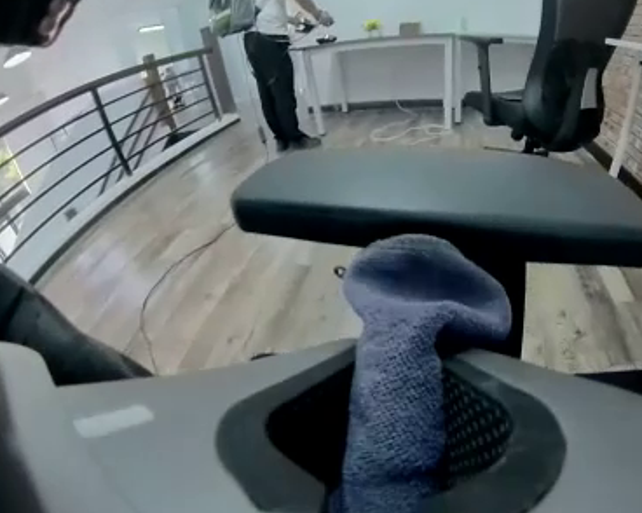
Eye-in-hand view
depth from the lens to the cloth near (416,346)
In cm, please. ~8.3 cm.
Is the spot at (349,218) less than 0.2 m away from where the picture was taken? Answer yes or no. Yes.
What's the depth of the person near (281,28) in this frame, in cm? ~139.9 cm.
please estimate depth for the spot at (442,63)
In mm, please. ~1888 mm.
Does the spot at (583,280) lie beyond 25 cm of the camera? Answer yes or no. Yes.
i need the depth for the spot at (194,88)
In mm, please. ~2870 mm.
